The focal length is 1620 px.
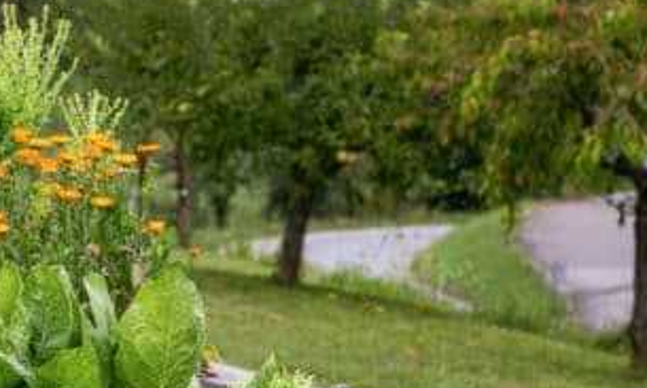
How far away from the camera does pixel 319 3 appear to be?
570 inches

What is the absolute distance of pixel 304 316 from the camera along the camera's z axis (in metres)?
13.6

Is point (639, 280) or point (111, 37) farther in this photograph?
point (111, 37)

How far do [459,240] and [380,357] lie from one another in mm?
14130

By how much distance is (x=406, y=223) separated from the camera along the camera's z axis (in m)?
31.5

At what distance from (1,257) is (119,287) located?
360 mm

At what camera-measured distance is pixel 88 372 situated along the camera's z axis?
3.22 m

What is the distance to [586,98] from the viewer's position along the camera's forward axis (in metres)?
10.8

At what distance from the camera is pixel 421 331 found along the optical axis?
44.1 ft

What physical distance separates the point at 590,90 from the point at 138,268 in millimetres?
6402

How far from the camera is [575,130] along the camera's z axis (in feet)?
35.4

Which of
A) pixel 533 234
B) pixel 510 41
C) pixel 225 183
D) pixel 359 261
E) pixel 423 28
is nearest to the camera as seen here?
pixel 510 41

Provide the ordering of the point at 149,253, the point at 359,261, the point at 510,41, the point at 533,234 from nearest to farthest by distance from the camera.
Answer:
the point at 149,253, the point at 510,41, the point at 359,261, the point at 533,234

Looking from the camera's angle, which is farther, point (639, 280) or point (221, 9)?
point (221, 9)

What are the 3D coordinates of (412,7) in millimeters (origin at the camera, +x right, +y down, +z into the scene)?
(804, -1689, 14735)

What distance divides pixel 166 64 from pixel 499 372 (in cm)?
507

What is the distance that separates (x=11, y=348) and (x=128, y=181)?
175 centimetres

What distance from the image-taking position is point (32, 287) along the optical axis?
3.50 meters

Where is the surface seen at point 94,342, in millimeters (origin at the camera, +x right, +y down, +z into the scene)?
(-495, 321, 3488)

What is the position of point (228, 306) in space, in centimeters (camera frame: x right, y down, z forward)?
(-82, 96, 1389)

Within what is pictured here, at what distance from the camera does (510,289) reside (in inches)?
764

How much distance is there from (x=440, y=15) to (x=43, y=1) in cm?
635
